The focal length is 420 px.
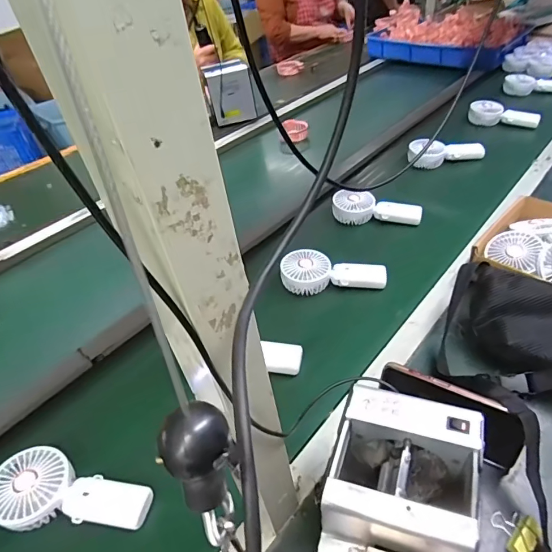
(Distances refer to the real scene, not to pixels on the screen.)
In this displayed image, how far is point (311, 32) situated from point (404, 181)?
1088mm

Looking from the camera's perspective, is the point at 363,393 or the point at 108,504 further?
the point at 108,504

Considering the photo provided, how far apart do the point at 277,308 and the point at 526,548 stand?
1.628 ft

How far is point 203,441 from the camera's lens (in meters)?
0.124

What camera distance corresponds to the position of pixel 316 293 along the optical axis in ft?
2.451

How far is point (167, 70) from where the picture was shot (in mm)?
165

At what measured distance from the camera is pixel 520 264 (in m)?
0.617

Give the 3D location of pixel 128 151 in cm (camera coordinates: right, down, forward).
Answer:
(-5.4, -4.5, 16.5)

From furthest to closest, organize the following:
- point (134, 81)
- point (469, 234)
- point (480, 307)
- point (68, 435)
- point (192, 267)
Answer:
1. point (469, 234)
2. point (68, 435)
3. point (480, 307)
4. point (192, 267)
5. point (134, 81)

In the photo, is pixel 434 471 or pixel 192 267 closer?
pixel 192 267

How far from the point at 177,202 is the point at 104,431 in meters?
0.590

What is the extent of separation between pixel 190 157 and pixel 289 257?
0.565m

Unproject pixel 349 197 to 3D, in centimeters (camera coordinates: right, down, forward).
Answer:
(15.2, -15.7, 86.1)

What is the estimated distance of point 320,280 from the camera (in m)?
0.726

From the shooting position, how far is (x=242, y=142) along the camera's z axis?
124.7 cm

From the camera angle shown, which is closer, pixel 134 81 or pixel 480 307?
pixel 134 81

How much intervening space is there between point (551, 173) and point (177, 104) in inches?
38.36

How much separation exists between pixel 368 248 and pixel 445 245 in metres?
0.154

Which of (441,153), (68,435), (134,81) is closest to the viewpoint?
(134,81)

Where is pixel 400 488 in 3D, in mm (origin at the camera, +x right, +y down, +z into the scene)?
(108, 184, 347)

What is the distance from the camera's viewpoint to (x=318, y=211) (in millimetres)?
891

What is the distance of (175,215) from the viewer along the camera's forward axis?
19.1 cm

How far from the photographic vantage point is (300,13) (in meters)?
1.798
